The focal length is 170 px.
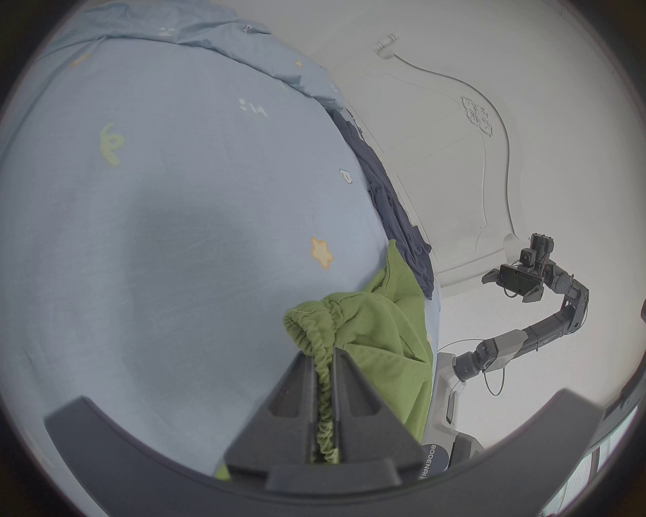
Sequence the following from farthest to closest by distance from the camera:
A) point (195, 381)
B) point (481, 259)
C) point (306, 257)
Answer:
point (481, 259) → point (306, 257) → point (195, 381)

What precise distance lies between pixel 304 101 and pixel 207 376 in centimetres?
58.2

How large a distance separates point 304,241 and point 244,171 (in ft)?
0.313

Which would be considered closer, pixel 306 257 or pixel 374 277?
pixel 306 257

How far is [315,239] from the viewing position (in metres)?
0.199

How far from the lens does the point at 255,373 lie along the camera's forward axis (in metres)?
0.101

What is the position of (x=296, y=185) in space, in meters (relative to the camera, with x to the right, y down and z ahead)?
(-0.033, -0.093, 0.211)

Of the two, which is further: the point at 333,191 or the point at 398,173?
the point at 398,173

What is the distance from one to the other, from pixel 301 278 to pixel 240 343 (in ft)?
0.263

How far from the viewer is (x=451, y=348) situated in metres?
0.503

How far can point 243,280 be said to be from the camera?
12.1 cm

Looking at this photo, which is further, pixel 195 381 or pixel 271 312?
pixel 271 312

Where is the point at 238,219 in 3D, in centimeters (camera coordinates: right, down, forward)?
(-6.9, -3.2, 13.4)

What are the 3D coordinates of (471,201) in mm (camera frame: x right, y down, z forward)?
(667, -257, 615)

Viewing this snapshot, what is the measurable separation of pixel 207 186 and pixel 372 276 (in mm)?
247

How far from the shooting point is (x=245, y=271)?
12.4cm

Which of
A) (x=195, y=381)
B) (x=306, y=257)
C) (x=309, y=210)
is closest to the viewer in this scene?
(x=195, y=381)

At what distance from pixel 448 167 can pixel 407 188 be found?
0.733 feet

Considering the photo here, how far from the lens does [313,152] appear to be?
283mm

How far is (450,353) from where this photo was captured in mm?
462

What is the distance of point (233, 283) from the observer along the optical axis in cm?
11.4

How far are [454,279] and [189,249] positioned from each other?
0.984m

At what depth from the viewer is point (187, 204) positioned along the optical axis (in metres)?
0.105
